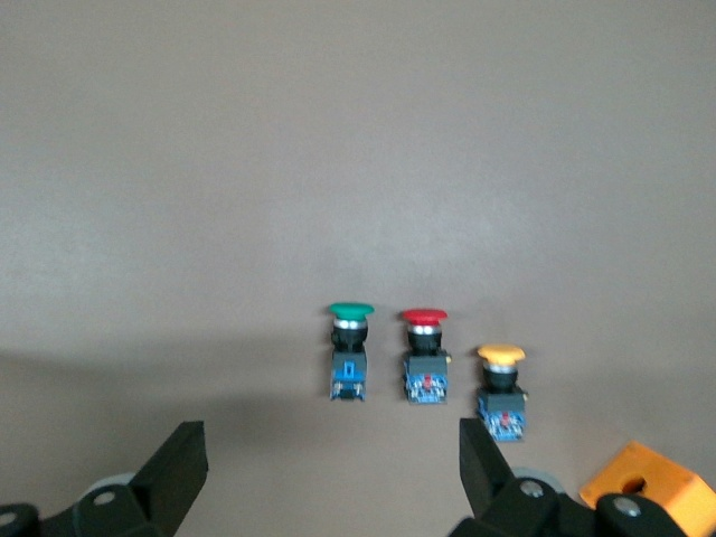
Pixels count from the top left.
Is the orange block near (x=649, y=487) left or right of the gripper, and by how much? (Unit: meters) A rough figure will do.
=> 0.24 m to the right.
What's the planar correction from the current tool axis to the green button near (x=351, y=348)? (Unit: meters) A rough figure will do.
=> 0.01 m to the right and 0.03 m down.
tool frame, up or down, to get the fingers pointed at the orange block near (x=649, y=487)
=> Down.
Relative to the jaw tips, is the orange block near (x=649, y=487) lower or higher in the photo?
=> Lower.
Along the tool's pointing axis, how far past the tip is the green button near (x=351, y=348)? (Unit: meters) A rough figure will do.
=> Roughly 0.19 m.
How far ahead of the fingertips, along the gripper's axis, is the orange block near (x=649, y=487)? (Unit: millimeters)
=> Roughly 163 mm.
